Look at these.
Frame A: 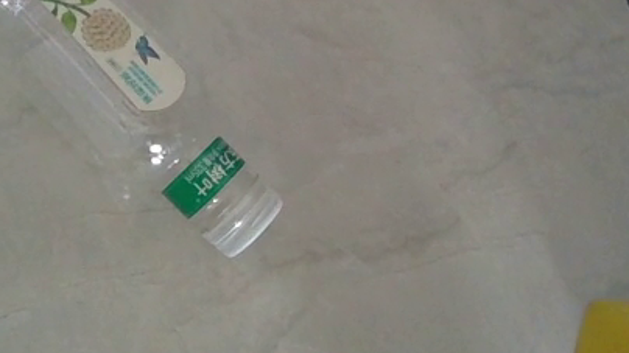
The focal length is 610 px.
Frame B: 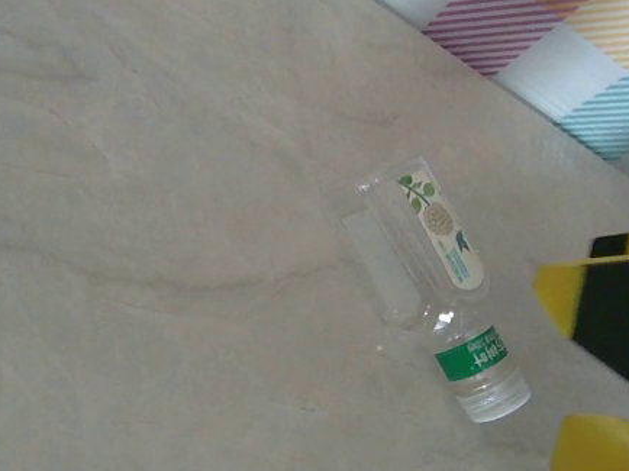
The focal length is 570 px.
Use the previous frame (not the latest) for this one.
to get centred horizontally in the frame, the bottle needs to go right.
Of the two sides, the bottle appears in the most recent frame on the right.
